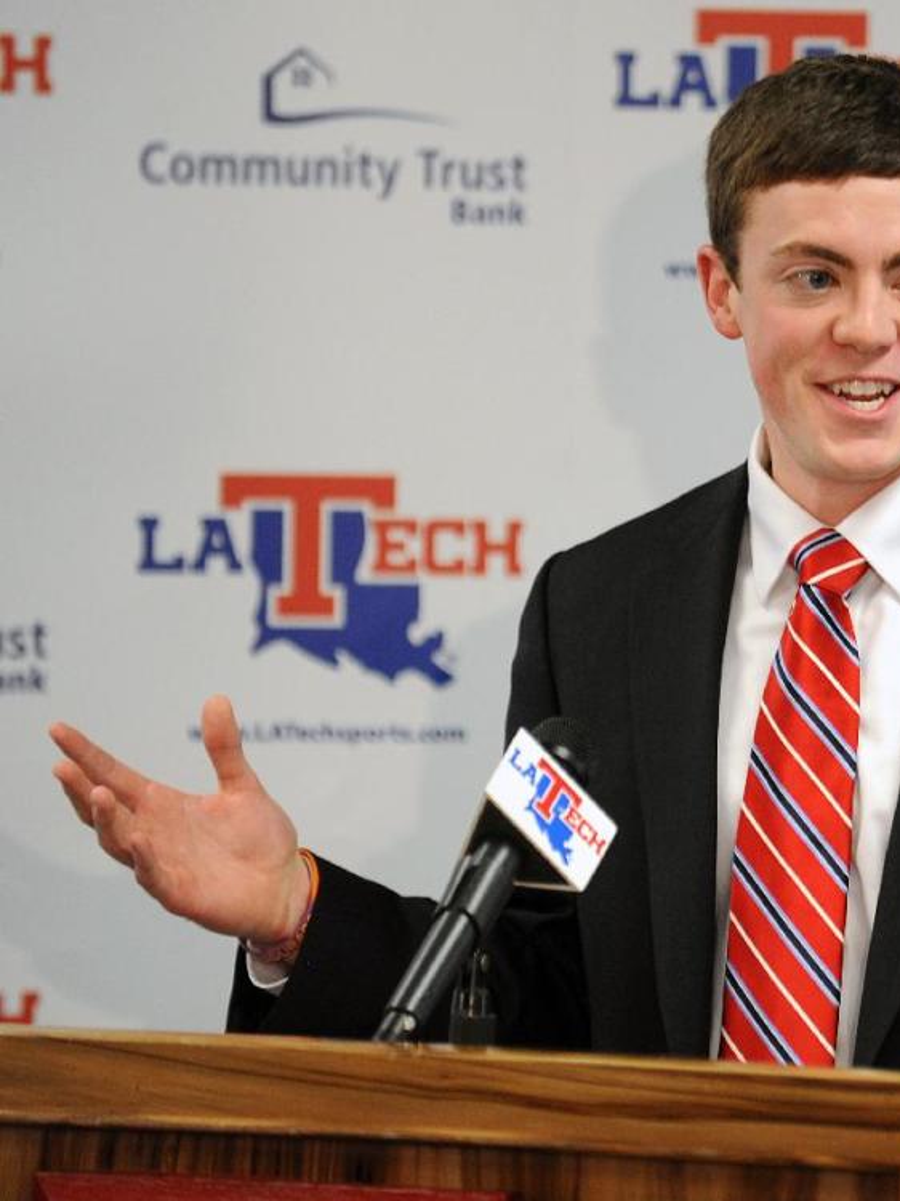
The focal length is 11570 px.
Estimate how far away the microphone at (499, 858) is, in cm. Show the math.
Edges: (557, 719), (393, 1043)
Actual span parallel to the image plane: about 18.7 cm
Apparent span = sqrt((557 - 393)^2 + (1043 - 719)^2) = 363 px
Distance from the camera = focal length * actual span / apparent span = 11570 * 18.7 / 363 = 596.0 cm
